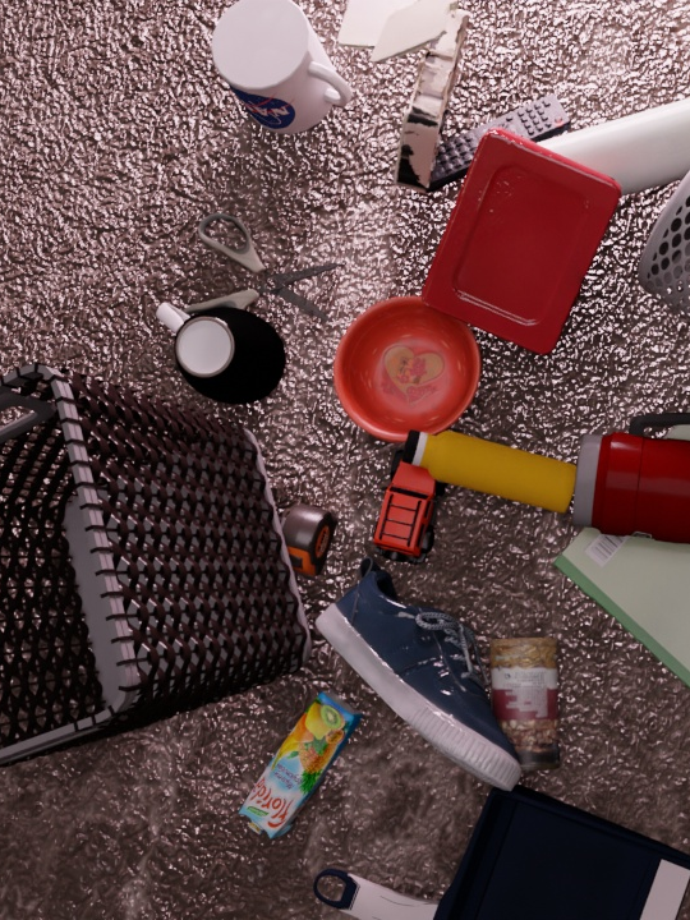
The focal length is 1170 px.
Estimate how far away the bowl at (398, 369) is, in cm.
102.9
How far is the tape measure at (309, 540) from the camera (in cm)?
101.3
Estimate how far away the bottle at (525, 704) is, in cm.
96.2
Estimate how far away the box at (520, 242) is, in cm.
97.5
